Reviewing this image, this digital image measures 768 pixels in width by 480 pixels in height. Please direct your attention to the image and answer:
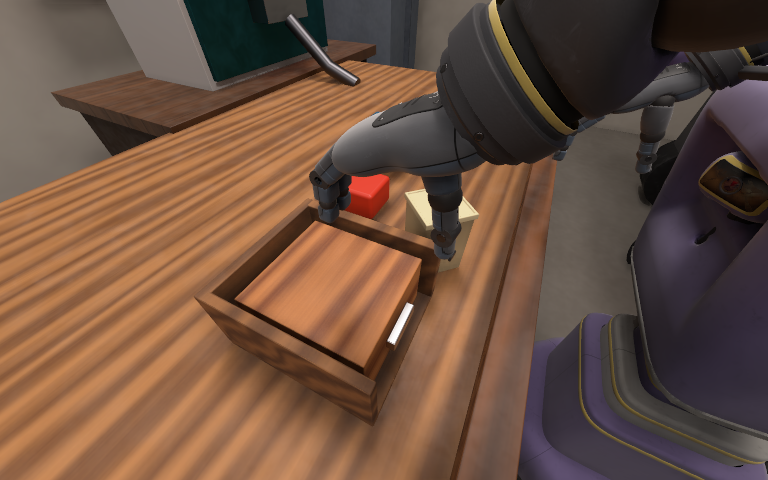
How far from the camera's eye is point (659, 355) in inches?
18.33

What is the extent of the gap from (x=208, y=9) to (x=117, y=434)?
3.943 feet

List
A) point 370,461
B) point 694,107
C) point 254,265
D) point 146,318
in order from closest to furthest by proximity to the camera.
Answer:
point 370,461
point 254,265
point 146,318
point 694,107

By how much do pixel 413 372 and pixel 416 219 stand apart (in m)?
0.21

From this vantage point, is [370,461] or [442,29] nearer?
[370,461]

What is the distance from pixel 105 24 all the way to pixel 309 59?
3.400 feet

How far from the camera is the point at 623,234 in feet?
5.83

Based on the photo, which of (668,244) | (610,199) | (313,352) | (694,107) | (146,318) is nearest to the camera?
(313,352)

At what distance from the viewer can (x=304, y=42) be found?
1.14 meters

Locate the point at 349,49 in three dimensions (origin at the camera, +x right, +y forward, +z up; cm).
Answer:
(-19.2, 156.8, 106.3)

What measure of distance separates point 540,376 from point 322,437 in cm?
94.2

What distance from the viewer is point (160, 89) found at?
107.2 cm

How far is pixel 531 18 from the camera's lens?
83mm

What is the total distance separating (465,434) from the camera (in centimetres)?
28.3

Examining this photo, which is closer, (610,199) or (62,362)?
(62,362)

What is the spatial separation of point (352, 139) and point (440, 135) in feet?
0.17

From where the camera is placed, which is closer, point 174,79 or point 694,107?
point 174,79

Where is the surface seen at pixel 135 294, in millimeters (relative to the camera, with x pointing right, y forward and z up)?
(-388, 439, -85)

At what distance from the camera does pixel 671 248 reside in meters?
0.51

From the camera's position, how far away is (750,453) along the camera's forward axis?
0.55m

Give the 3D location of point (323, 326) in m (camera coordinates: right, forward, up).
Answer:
(-0.064, 0.299, -0.092)

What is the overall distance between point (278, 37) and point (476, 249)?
1.29m

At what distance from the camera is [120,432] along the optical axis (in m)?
0.31
